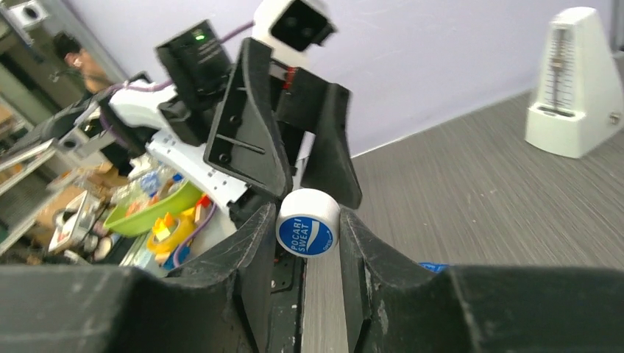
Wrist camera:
Pixel column 118, row 204 lies at roughly 39.7 inches from the camera.
The white bottle cap at pixel column 307, row 223 lies at roughly 5.3 inches from the camera.
Pixel column 463, row 187 lies at roughly 21.3 inches from the camera.
Pixel column 447, row 86 lies at roughly 28.7 inches from the camera.
Pixel column 349, row 40 lies at roughly 26.9 inches from the camera.
Pixel column 69, row 168 lies at roughly 140.6 inches from the camera.
Of pixel column 148, row 24 and pixel column 523, row 264, the one with the larger depth is pixel column 148, row 24.
Straight-line distance, the white bottle cap at pixel column 307, row 223 to pixel column 523, row 264: 15.3 inches.
